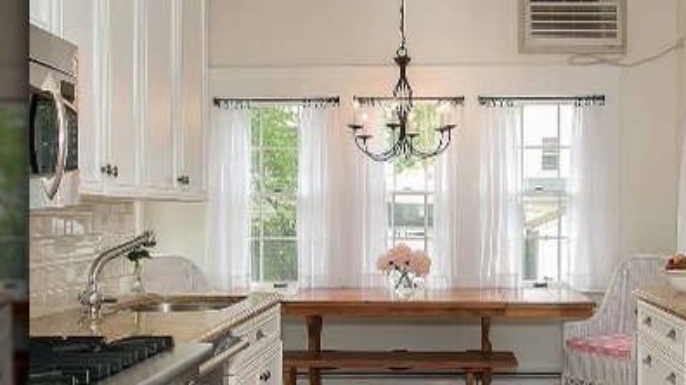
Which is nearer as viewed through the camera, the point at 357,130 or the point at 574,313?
the point at 574,313

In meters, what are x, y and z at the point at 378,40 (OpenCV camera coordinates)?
(0.22, -0.91, 5.69)

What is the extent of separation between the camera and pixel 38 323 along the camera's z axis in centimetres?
293

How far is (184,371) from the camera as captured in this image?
233cm

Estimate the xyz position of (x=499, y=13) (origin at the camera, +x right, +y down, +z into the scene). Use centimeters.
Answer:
(94, -108, 560)

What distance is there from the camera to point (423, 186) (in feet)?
18.7

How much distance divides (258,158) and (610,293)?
7.48ft

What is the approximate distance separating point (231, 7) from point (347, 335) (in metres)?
2.11

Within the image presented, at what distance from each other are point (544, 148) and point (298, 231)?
1571mm

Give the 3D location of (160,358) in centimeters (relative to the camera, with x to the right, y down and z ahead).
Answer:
(-43, 39, 228)

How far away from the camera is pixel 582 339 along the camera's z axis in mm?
5041

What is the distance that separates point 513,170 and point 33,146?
12.1 feet

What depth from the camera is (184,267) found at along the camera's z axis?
521 centimetres

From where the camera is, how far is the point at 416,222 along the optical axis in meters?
5.71

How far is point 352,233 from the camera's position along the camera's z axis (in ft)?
18.6

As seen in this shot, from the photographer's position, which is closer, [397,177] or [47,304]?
[47,304]

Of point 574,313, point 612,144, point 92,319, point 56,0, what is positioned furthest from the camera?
point 612,144

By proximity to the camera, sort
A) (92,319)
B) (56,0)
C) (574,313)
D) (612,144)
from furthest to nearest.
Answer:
(612,144) → (574,313) → (92,319) → (56,0)

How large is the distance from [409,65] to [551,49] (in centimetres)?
85

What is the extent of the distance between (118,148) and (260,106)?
108 inches

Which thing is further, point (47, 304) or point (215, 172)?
point (215, 172)

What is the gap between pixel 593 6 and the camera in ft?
18.1

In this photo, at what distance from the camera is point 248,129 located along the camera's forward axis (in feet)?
19.1
